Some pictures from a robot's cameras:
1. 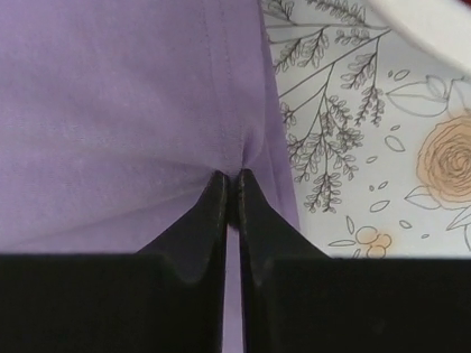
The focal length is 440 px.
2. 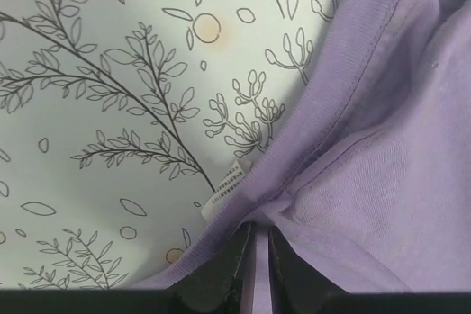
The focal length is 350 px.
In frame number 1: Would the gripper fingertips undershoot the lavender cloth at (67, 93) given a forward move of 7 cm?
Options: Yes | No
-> No
